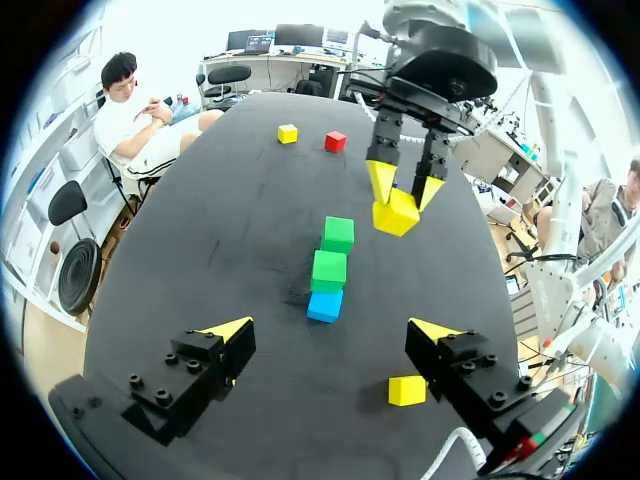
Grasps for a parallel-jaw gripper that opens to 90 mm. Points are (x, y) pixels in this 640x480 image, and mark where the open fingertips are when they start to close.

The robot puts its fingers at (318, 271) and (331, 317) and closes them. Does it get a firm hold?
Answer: No

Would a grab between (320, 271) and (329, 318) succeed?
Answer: No

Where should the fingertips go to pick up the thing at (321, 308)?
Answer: [[297, 287], [351, 293]]

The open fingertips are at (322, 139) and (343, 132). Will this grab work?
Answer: No

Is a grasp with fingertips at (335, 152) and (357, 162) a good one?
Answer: No

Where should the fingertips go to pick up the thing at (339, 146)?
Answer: [[323, 141], [344, 150]]

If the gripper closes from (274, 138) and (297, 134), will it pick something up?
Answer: Yes

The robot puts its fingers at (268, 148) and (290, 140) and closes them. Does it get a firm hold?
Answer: No

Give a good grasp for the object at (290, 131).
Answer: [[275, 140], [297, 135]]

